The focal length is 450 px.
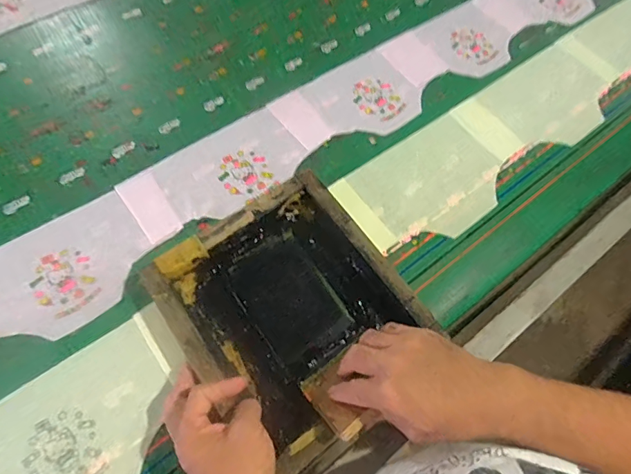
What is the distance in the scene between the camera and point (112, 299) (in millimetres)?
572

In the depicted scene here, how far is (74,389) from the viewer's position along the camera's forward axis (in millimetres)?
532

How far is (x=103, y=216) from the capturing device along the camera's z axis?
625 millimetres

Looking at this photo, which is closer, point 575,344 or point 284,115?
point 284,115

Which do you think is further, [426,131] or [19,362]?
[426,131]

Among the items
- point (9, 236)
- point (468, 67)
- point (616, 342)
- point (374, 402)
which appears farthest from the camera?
point (616, 342)

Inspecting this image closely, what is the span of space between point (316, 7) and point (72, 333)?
2.200ft

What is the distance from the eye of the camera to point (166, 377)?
0.541 m

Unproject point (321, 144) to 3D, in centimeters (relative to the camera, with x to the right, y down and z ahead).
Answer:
(1.1, -14.2, 67.8)

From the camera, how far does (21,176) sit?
66.2cm

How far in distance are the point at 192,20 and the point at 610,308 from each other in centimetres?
142.1

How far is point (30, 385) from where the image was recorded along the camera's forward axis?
1.740ft

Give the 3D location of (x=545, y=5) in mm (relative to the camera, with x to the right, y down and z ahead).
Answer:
(465, -467, 843)

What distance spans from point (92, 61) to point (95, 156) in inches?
7.81

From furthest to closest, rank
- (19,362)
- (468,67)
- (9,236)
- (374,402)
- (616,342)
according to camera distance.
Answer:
(616,342)
(468,67)
(9,236)
(19,362)
(374,402)

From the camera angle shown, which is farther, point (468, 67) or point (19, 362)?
point (468, 67)

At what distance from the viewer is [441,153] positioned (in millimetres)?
674

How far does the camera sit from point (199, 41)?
2.549 ft

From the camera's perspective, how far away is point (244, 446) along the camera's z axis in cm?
43.6

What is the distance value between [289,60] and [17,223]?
0.472 m

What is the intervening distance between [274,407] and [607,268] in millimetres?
1228

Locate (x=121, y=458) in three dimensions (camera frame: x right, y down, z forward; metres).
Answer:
(-0.206, 0.236, 0.508)

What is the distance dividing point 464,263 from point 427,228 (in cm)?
7.1
